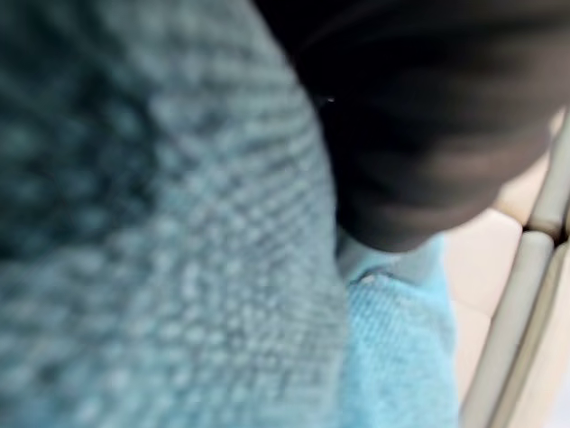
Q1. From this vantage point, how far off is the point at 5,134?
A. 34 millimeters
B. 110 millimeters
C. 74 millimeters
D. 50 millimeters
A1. A.

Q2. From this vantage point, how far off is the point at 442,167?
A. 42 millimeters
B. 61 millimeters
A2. B.

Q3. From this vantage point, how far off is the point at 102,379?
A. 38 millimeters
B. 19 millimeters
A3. A.

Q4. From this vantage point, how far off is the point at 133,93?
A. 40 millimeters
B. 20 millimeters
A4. A.

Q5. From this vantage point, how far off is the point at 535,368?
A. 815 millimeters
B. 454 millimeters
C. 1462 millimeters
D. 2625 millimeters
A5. B.

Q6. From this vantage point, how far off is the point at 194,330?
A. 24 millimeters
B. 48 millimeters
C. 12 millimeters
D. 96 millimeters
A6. B.

